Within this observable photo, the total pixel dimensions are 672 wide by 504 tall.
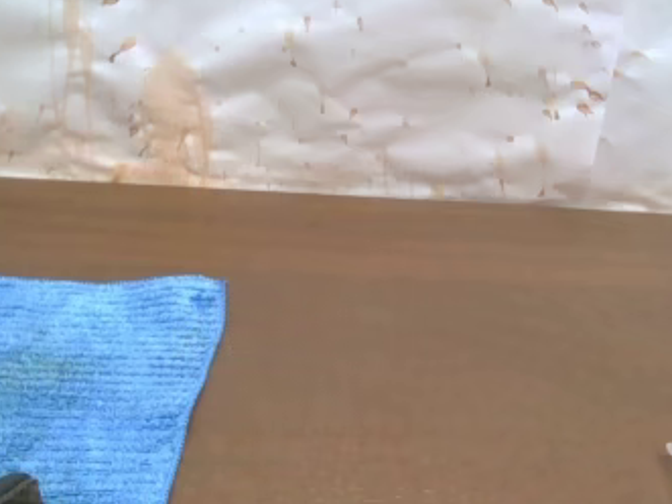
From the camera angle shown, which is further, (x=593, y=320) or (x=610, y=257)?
(x=610, y=257)

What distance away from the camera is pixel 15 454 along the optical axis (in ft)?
1.041

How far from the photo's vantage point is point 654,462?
0.343m

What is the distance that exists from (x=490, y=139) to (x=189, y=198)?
11.07 inches

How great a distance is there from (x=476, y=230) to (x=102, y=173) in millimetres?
348

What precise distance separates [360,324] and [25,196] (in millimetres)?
335

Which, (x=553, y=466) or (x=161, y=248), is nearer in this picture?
(x=553, y=466)

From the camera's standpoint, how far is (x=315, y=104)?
597 mm

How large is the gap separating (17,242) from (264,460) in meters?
0.294

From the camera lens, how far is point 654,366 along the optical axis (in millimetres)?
418

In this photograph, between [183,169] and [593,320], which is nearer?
[593,320]

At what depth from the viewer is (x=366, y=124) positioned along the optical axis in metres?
0.606

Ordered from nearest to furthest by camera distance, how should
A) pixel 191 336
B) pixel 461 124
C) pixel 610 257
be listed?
pixel 191 336 → pixel 610 257 → pixel 461 124

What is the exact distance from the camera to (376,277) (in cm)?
49.7

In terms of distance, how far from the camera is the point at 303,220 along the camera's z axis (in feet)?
1.892

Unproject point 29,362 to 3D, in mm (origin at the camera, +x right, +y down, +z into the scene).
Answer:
(-176, 64, 379)

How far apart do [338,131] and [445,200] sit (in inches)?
4.83

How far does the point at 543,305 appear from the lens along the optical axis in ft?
1.563

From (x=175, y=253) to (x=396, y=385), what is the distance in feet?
0.705

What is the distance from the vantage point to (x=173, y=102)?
59.4 centimetres

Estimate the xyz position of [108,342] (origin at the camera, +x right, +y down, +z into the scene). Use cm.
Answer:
(-13.7, 5.5, 40.0)

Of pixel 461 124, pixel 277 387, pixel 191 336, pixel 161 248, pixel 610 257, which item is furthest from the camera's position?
pixel 461 124

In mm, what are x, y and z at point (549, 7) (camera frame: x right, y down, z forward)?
(183, -209, 565)
